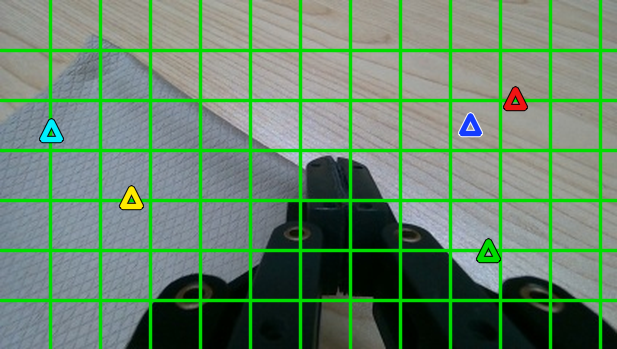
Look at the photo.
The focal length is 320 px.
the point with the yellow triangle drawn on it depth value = 12 cm
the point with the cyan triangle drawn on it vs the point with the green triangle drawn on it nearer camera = the point with the green triangle drawn on it
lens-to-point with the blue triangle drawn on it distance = 13 cm
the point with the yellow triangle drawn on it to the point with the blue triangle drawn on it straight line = 14 cm
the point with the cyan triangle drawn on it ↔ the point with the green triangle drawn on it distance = 17 cm
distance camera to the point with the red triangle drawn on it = 13 cm
